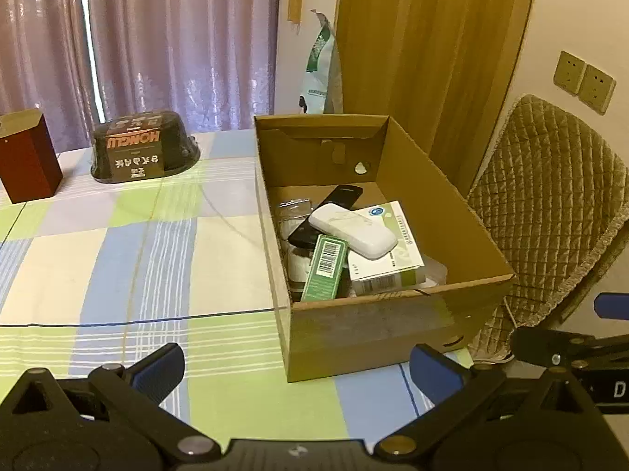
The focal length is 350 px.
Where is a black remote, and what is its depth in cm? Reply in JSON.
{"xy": [304, 237], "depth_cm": 39.1}
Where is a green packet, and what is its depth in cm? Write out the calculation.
Location: (322, 283)
Opposite edges: (311, 267), (340, 275)
Span in pixels = sqrt((340 - 311)**2 + (275 - 267)**2) = 30 px
Actual span ~ 2.9 cm
Depth = focal length * actual span / span in pixels = 350 * 2.9 / 30 = 33.8 cm
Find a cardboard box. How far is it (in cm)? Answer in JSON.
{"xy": [306, 154], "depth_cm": 51.2}
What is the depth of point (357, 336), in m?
0.282
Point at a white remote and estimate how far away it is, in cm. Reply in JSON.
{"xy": [368, 237], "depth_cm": 33.7}
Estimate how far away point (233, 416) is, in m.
0.301
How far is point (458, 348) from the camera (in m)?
0.353
